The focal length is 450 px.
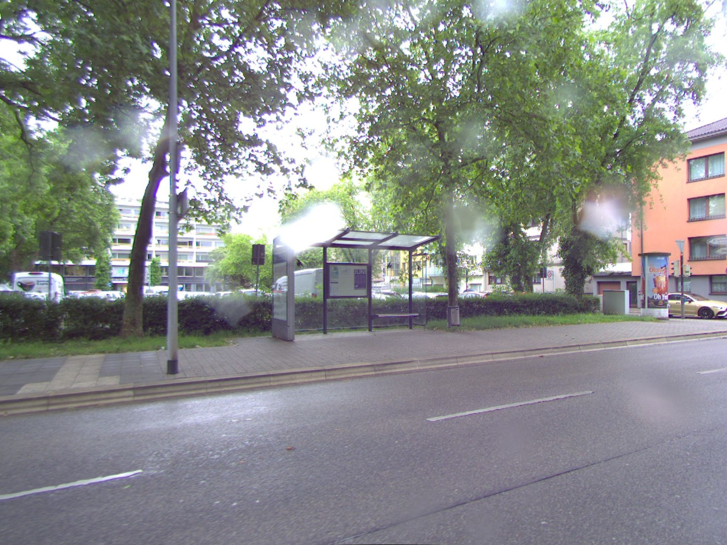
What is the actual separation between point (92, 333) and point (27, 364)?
416cm

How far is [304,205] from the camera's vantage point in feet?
136

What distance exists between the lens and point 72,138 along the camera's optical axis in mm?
9301

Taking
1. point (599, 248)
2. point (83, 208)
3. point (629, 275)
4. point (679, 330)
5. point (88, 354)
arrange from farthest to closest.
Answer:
point (83, 208)
point (629, 275)
point (599, 248)
point (679, 330)
point (88, 354)

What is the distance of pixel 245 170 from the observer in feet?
49.1

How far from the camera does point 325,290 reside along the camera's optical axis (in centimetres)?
1325

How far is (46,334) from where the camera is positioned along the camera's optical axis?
38.4 feet

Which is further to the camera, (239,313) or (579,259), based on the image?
(579,259)

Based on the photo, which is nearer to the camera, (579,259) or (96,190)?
(579,259)

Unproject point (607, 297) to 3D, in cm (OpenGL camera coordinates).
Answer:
(1198, -118, -2125)

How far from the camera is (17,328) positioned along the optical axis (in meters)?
11.9

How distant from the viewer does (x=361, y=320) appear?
15.8 m

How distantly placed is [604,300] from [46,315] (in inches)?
871

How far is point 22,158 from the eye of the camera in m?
22.4

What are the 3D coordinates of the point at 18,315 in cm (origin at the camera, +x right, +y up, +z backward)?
(-886, -106, -1209)

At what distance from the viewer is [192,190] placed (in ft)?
52.9

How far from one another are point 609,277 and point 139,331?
37.1 meters

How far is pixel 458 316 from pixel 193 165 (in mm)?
10420

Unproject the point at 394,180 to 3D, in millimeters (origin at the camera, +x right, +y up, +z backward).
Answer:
(820, 2311, -11621)

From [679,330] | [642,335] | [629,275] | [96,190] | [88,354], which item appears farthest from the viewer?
[96,190]

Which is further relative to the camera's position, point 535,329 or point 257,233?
point 257,233

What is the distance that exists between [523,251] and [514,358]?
1662cm

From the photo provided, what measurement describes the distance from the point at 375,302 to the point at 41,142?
692 inches
